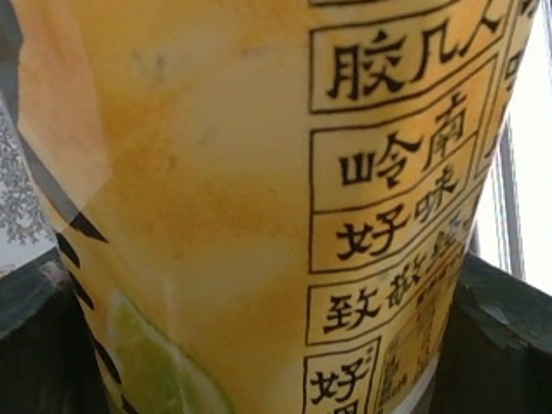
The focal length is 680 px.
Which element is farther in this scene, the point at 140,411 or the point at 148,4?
the point at 140,411

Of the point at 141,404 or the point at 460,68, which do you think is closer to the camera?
the point at 460,68

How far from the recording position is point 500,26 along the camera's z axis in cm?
5.2

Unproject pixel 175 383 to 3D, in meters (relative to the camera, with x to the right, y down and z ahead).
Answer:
(-0.011, 0.019, 0.076)

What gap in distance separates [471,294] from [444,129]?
44mm

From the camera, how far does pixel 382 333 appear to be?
0.229 feet

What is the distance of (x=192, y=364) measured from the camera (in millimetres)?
72

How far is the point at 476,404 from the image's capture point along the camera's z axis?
3.29 inches

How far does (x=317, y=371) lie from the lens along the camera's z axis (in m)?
0.071

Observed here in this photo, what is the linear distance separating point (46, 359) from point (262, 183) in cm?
4.4

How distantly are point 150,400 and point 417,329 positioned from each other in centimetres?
3.2

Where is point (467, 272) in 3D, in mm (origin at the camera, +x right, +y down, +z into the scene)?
(28, 9, 101)

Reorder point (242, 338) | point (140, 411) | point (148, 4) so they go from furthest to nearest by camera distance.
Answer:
point (140, 411)
point (242, 338)
point (148, 4)

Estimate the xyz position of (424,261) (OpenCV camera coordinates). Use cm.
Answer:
(1.4, 0.5, 6.6)

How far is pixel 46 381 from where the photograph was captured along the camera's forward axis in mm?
84

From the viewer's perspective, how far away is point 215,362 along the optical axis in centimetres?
7.0

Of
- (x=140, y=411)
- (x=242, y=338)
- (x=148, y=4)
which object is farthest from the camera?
(x=140, y=411)

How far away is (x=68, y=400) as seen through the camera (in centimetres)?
9.3

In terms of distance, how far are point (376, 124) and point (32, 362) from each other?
5.1 cm

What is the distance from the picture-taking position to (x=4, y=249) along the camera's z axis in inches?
12.69

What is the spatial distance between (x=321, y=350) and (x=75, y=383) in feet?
0.142

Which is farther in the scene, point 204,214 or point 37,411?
point 37,411

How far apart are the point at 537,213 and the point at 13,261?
241 mm
